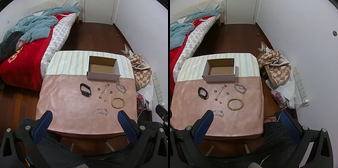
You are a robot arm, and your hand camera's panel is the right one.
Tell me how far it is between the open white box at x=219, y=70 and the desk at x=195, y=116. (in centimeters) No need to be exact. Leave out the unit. 31
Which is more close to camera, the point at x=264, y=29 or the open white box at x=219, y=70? open white box at x=219, y=70
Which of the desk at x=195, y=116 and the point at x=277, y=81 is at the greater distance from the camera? point at x=277, y=81
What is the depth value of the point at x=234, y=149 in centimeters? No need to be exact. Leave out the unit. 57
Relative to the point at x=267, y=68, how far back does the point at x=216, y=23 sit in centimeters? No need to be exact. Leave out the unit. 84
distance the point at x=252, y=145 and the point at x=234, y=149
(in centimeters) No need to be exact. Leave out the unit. 19
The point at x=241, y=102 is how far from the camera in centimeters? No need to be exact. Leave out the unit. 39
